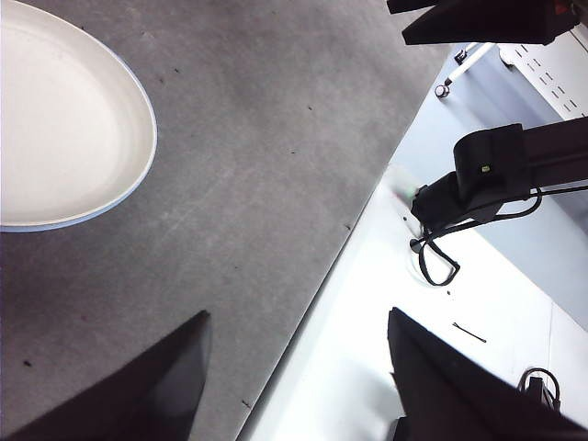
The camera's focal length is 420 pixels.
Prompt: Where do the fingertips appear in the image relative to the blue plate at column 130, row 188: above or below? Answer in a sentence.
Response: The fingertips appear below the blue plate at column 130, row 188 in the image.

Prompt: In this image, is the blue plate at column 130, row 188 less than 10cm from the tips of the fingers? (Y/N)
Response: N

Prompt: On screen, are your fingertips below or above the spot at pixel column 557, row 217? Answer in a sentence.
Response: In the picture, the fingertips are below the spot at pixel column 557, row 217.

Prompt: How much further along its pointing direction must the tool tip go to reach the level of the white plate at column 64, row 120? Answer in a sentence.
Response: The white plate at column 64, row 120 lies ahead of the gripper tips, along the gripper axis, by 9.5in.

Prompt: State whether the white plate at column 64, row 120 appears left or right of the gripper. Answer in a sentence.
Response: Relative to my fingers, the white plate at column 64, row 120 is on my left.

